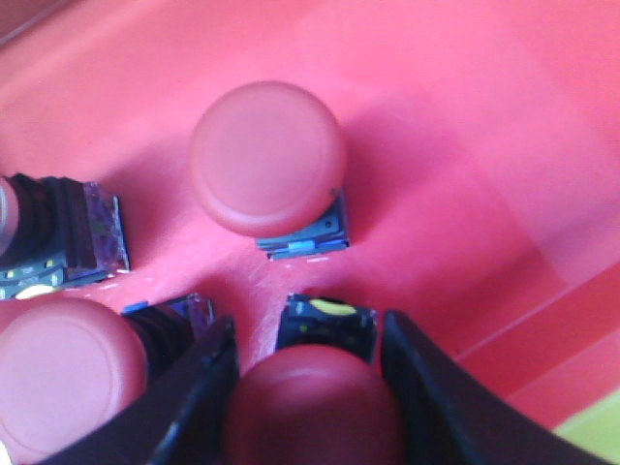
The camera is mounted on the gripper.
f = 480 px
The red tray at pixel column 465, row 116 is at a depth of 184 millimeters.
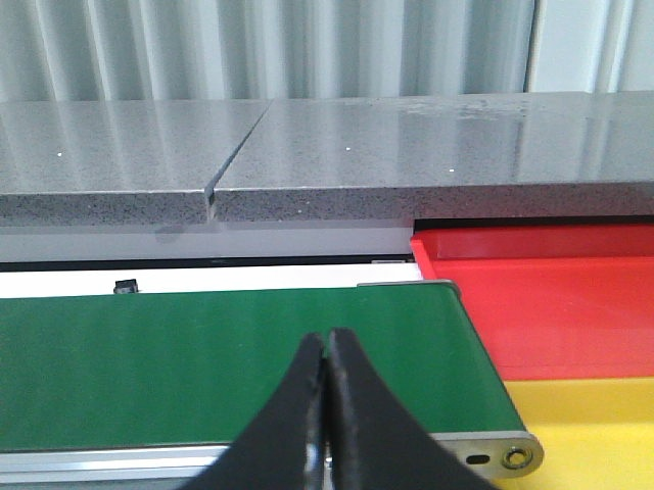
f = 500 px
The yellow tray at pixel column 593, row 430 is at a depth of 337 millimeters.
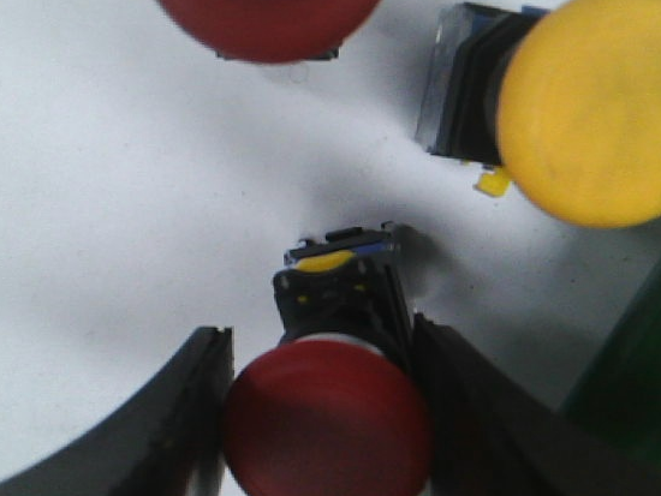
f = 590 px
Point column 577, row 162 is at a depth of 95 millimeters.
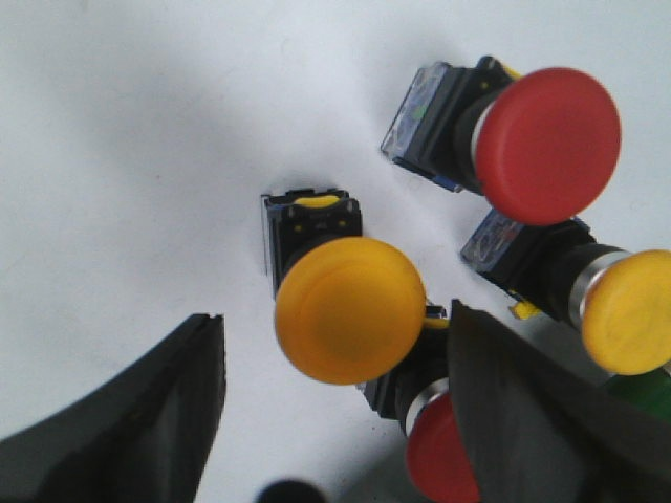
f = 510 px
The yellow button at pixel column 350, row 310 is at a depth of 126 millimeters.
